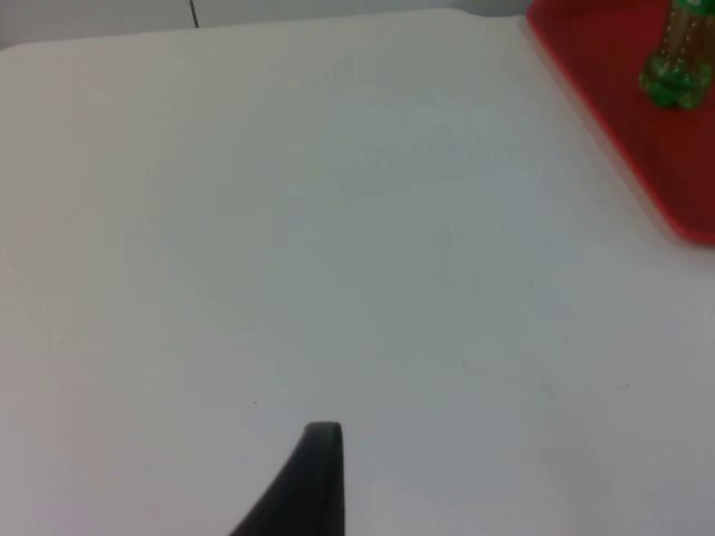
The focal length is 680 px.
distance from camera to the spot at 491,497 in millimeters? Approximately 391 millimeters.
How far away does the spot at 389,420 sit from the point where this was shot in millimeters? I'd say 423 millimeters.
At what distance from the camera does the tray @ 626,101 appear in millimeters? Looks like 619 millimeters.
How much extra distance from the camera does the spot at 369,171 have compared with the spot at 409,517 in millimeters? Close to 182 millimeters.
Is it more than 700 millimeters from the camera to the spot at 604,448? No
Along the viewing direction, how far away is the spot at 360,377 in millimeters? Depth: 442 millimeters.
What distance separates the spot at 275,305 from the camera in millimeters? Somewhere near 480 millimeters.
